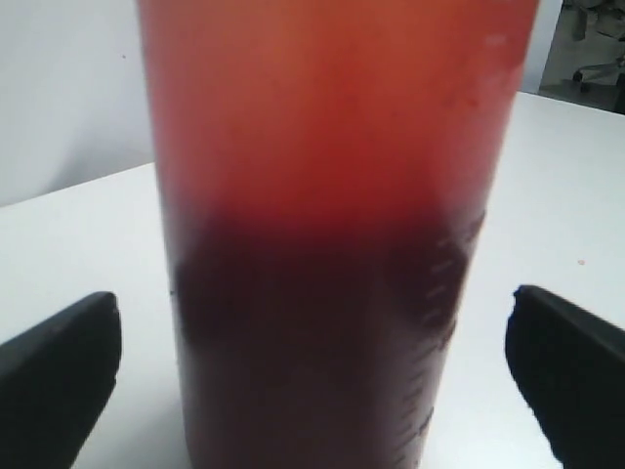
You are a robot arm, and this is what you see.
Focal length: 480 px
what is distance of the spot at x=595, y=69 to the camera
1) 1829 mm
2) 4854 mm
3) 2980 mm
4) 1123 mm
3
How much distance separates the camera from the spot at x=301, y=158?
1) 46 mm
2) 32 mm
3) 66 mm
3
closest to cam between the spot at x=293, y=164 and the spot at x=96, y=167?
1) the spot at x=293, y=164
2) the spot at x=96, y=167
1
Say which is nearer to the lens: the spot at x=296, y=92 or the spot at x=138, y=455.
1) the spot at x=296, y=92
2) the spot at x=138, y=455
1
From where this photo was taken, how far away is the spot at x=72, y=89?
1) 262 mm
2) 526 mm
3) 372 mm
1
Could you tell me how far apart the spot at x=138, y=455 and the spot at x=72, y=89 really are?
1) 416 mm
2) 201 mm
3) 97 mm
2
